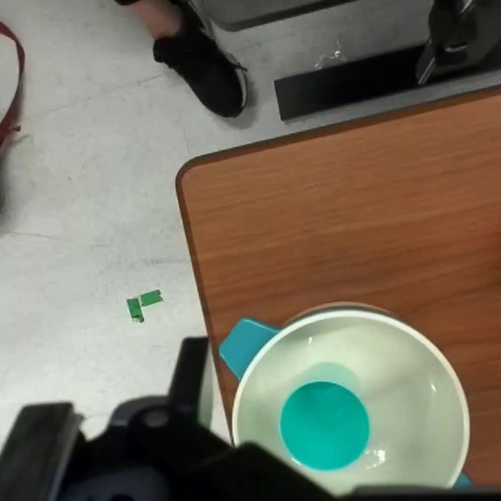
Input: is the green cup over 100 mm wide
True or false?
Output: false
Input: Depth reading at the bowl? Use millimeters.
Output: about 369 mm
